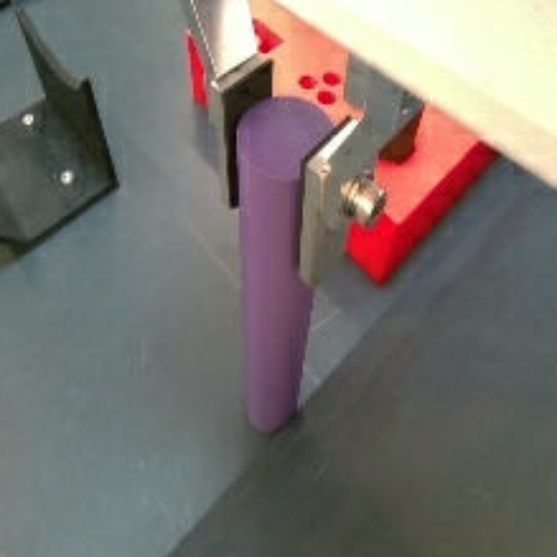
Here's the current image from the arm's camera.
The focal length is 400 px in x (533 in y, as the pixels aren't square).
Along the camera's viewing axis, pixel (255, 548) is 167 millimetres out.
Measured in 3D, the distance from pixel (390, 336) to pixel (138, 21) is 391 millimetres.
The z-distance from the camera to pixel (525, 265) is 219 millimetres.
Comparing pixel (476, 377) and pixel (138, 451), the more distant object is pixel (138, 451).
